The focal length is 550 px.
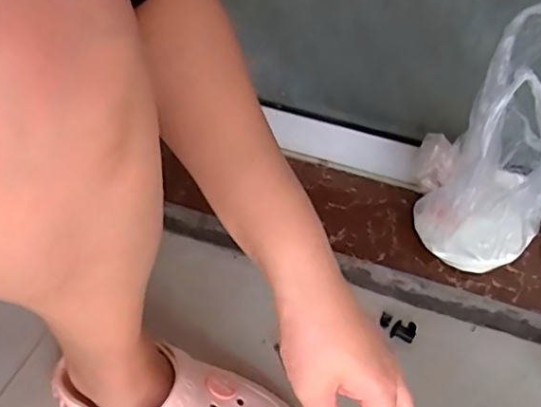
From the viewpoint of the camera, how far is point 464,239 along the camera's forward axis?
56.4 centimetres

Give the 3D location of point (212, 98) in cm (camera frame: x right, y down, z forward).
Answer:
(-3.4, -6.4, 35.7)

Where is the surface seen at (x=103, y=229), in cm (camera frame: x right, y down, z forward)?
(-7.6, 1.3, 27.1)

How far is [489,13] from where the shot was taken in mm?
491

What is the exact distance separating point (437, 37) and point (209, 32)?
0.887 feet

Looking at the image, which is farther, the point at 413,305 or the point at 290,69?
the point at 290,69

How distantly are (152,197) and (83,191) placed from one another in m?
0.06

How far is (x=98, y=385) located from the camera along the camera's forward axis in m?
0.47

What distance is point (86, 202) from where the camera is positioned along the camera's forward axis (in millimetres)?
243

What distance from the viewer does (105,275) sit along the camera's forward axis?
317 mm

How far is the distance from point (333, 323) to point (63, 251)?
0.15 metres

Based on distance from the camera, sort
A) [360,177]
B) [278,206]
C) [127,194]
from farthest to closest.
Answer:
[360,177], [278,206], [127,194]

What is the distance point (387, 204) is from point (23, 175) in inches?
19.90

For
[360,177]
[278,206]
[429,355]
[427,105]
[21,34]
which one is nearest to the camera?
[21,34]

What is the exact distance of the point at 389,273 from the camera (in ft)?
1.96

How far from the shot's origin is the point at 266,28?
63.9 cm

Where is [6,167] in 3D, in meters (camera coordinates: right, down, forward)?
(-0.087, -0.011, 0.202)

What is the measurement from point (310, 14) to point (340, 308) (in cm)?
38.5

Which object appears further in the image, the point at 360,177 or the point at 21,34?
the point at 360,177

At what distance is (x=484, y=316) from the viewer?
0.57m

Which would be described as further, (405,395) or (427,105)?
(427,105)

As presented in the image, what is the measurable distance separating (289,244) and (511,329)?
0.37m

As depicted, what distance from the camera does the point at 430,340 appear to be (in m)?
0.56
